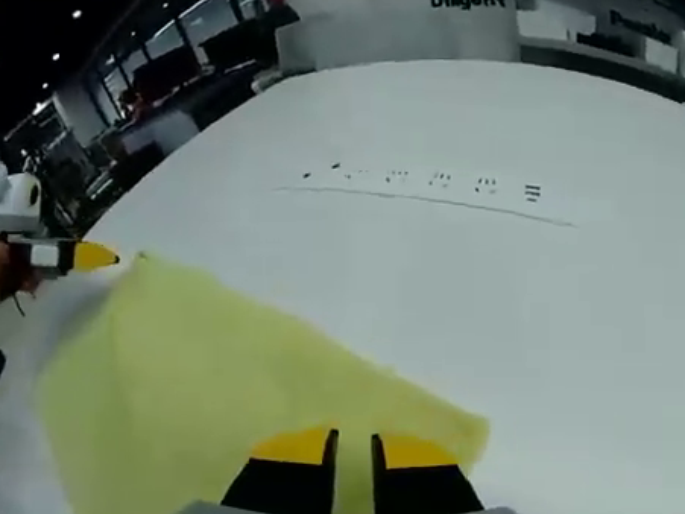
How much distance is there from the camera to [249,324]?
0.209 meters

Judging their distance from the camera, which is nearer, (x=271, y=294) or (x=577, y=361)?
(x=577, y=361)

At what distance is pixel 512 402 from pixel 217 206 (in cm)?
35.1

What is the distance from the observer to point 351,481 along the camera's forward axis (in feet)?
0.390

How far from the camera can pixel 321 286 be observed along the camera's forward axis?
21.9 centimetres

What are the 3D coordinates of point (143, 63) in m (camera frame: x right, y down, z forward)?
(-2.993, -3.055, 3.528)

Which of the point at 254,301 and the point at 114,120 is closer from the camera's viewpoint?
the point at 254,301

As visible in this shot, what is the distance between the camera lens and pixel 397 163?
31.7cm

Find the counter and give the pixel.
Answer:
(626, 332)

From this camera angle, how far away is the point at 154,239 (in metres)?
0.354

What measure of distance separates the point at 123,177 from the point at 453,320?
106.91 inches

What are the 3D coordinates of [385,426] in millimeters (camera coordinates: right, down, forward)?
(21, 81, 138)

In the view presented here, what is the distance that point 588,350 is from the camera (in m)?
0.133

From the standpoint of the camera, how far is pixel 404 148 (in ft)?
1.105

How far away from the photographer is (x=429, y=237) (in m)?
0.227

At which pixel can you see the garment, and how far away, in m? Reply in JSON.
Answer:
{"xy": [216, 391], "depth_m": 0.172}

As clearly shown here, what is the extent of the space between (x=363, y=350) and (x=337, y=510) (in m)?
0.089

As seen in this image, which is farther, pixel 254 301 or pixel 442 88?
pixel 442 88

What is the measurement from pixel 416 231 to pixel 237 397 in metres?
0.168
